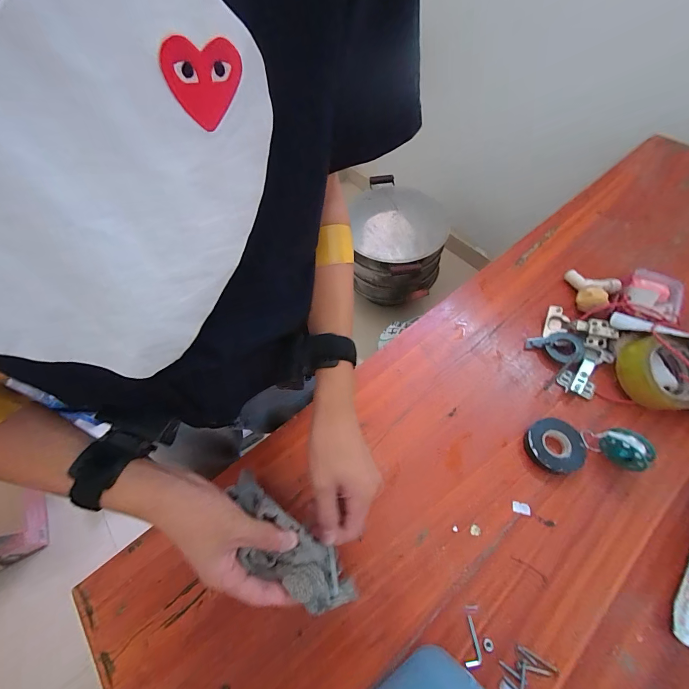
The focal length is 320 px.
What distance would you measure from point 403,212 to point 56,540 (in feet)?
5.775

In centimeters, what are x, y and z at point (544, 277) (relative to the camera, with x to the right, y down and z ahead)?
(39.5, -13.2, 64.2)

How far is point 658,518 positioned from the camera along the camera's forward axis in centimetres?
41.9

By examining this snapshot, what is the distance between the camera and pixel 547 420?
0.484 meters

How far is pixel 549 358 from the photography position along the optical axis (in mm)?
542

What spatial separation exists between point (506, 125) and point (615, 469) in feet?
3.739

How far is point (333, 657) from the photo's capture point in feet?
1.207

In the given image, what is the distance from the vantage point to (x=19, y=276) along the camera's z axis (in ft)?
0.606

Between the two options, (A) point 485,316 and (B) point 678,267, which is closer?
(A) point 485,316

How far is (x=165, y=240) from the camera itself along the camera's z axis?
0.701ft

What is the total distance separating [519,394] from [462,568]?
0.861 feet

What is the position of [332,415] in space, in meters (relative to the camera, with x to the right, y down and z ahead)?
(-0.012, 0.072, 0.327)

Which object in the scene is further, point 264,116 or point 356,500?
point 356,500

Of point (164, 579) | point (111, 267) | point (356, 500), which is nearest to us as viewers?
point (111, 267)

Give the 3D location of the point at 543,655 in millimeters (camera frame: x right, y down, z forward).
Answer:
(222, 347, 362)

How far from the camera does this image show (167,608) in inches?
15.62

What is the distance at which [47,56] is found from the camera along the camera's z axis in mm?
132

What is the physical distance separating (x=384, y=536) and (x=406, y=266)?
0.959 metres

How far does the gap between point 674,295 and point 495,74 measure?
950mm

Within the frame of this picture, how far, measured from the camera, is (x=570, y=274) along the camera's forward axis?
0.622 meters

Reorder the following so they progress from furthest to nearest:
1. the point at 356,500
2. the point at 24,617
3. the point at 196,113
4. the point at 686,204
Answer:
the point at 24,617
the point at 686,204
the point at 356,500
the point at 196,113

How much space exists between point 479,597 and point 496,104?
137.3cm

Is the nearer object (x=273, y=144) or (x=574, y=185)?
(x=273, y=144)
